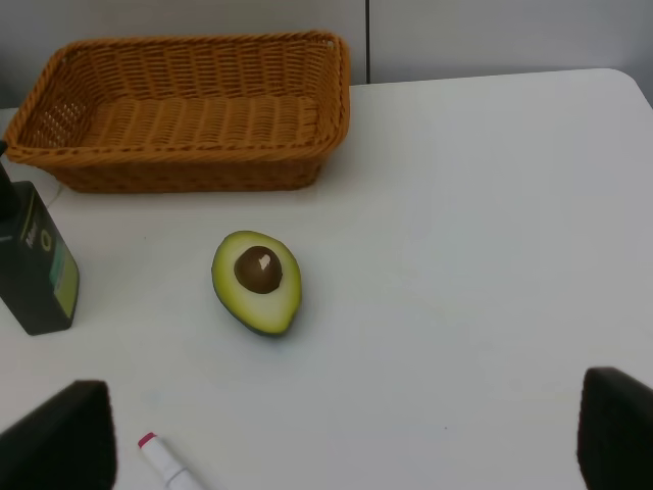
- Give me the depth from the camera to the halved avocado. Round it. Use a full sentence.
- The z-distance from the camera to the halved avocado is 44 centimetres.
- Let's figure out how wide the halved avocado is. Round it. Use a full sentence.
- The halved avocado measures 7 centimetres across.
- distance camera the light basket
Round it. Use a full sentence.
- The z-distance from the camera to the light basket is 53 centimetres.
